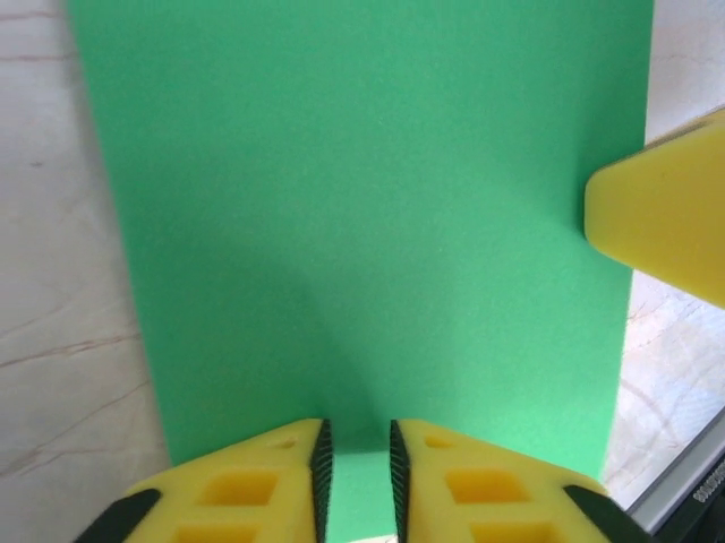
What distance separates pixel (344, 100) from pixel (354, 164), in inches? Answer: Pixel (354, 164) lies at a distance from pixel (344, 100) of about 0.4 inches.
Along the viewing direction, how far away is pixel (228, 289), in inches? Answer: Pixel (228, 289) is at a depth of 2.9 inches.
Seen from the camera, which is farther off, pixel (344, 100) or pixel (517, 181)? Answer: Between pixel (344, 100) and pixel (517, 181), the greater distance from the camera belongs to pixel (517, 181).
